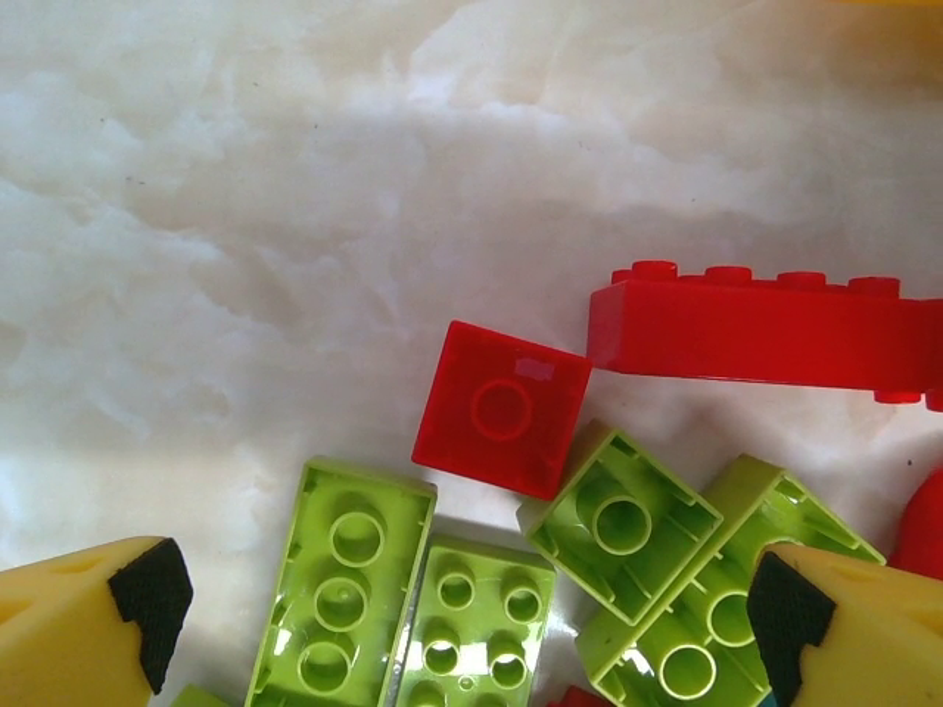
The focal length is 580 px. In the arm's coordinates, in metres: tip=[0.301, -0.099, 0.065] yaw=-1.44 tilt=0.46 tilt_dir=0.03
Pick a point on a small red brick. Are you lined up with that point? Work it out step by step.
Small red brick: at (501, 411)
Spot straight below the gripper: (455, 493)
Error right in the image ~ 0.009 m
Error up in the image ~ 0.023 m
Image right, in the arm's axes = (cos(yaw), sin(yaw)) = (cos(-1.44), sin(-1.44)) = (0.130, -0.991)
Image up, in the arm's axes = (-sin(yaw), cos(yaw)) = (0.991, 0.130)
Move = error right * image right + error up * image up = 0.009 * (0.130, -0.991) + 0.023 * (0.991, 0.130) = (0.024, -0.006) m
New position = tip + move = (0.301, -0.099) + (0.024, -0.006) = (0.325, -0.105) m
Distance to move = sqrt(0.024**2 + (-0.006)**2) = 0.025 m
Lined up (within 0.02 m)? 0.025 >= 0.02, so no
